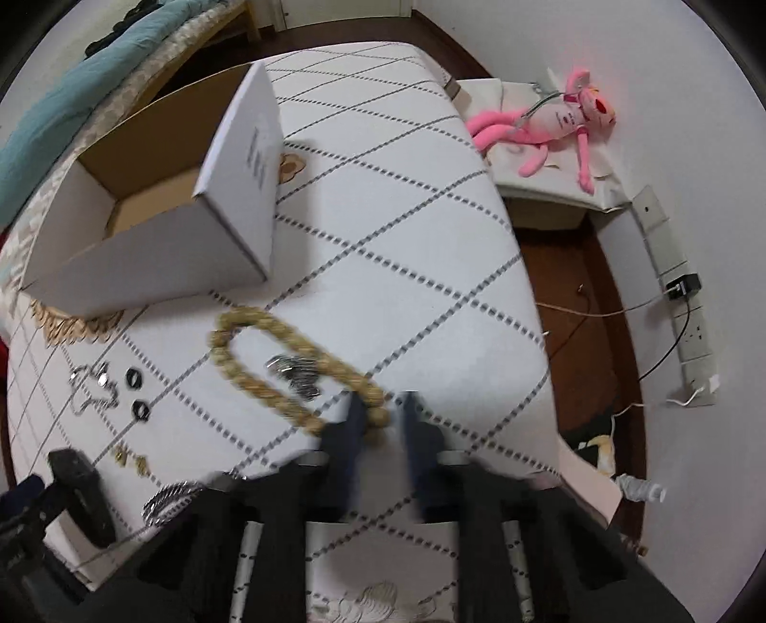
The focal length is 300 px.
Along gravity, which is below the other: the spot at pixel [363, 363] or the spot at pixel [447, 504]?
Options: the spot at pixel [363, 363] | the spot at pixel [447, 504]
the spot at pixel [363, 363]
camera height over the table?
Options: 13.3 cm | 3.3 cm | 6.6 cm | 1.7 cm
13.3 cm
